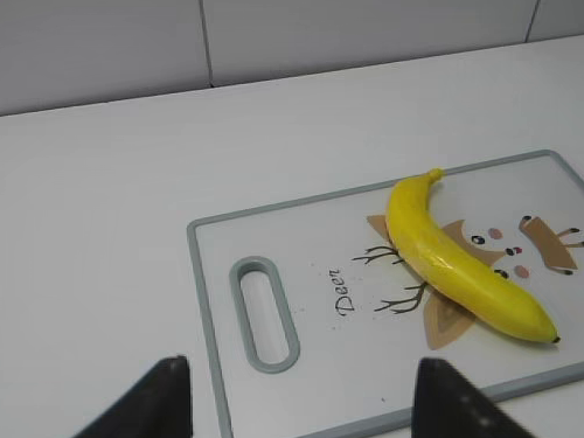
whats the distance gripper tips -> the banana
Answer in meters.
Answer:
0.335 metres.
Work out how far left or right the cutting board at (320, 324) is from the claw. Answer in meters.
Answer:
Right: 0.018 metres.
Along the gripper's pointing direction, would the cutting board lie beyond a 0.14 metres advance?
Answer:
Yes.
